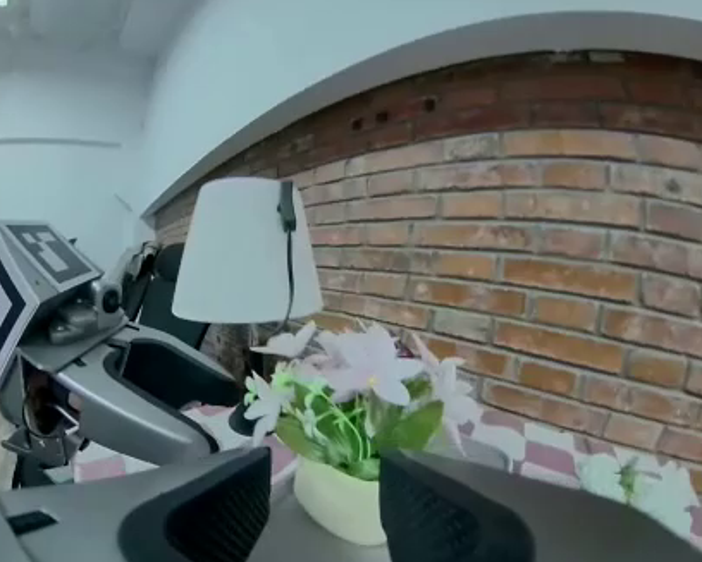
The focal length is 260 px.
Q: What's the camera-distance offset of the surface at 138,129 beyond the surface at 455,239? Answer in millimeters.
A: 1279
Q: Distance of the surface at 553,396 from the lens? Answer in millimeters.
A: 368
Q: Could you tell me how far apart the surface at 343,542 and the surface at 138,129 really are? Answer in millimeters.
A: 2935
